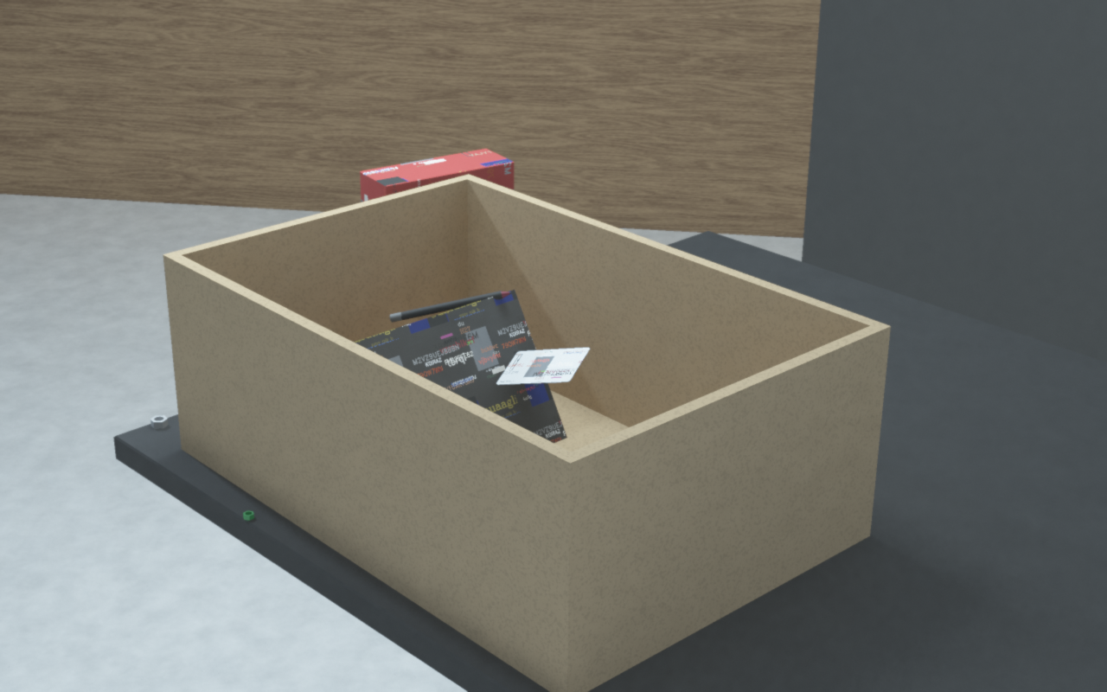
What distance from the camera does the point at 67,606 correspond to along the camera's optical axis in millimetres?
2905

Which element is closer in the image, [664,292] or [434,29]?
[664,292]

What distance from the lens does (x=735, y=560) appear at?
143.1cm

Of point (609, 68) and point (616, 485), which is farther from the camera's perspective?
point (609, 68)

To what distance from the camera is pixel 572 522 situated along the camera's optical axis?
126.1 cm

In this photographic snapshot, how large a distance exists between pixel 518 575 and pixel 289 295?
0.547m

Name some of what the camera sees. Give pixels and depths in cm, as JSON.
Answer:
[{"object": "card", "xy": [543, 366], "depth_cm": 162.2}, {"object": "pen", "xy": [444, 306], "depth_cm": 166.3}]

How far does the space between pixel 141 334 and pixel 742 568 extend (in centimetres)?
284.8

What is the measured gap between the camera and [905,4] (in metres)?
3.259

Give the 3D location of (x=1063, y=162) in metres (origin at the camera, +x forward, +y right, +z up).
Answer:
(3.101, 0.969, 0.349)

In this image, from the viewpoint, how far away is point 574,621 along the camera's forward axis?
1.301 meters

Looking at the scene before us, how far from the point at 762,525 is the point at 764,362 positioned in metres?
0.214

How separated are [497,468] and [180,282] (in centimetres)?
48.6

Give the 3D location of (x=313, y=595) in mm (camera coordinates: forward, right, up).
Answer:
(2945, -433, -450)

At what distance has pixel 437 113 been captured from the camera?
470.1 centimetres

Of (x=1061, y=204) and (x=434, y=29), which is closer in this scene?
(x=1061, y=204)

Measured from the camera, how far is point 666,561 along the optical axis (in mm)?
1361

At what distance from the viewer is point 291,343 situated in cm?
150.1
